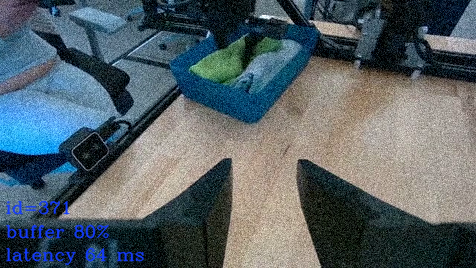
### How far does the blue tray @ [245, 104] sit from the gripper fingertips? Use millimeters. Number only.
270

